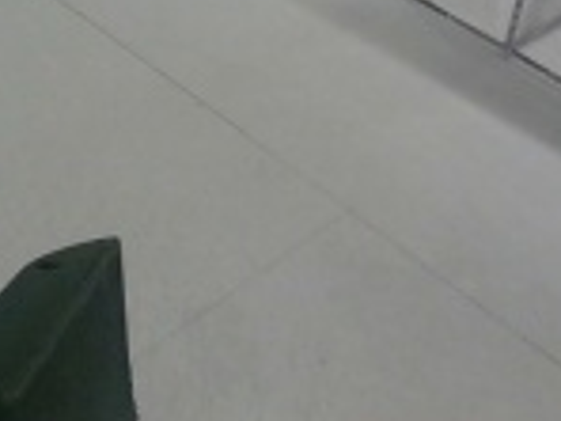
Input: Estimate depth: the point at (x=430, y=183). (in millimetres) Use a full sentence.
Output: From the viewpoint of this photo, the point at (x=430, y=183) is 198 millimetres away.
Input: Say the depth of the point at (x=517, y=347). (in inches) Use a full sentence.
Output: In camera coordinates, the point at (x=517, y=347) has a depth of 6.5 inches.
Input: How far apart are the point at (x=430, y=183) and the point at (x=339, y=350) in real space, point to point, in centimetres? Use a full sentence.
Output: Taking depth into account, the point at (x=430, y=183) and the point at (x=339, y=350) are 5.4 centimetres apart.
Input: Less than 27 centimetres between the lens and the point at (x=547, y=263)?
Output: yes
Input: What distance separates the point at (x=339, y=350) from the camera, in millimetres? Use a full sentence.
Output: Looking through the camera, the point at (x=339, y=350) is about 164 millimetres away.
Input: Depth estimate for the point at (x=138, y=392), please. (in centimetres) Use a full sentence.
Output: The distance from the camera to the point at (x=138, y=392) is 15.6 centimetres.
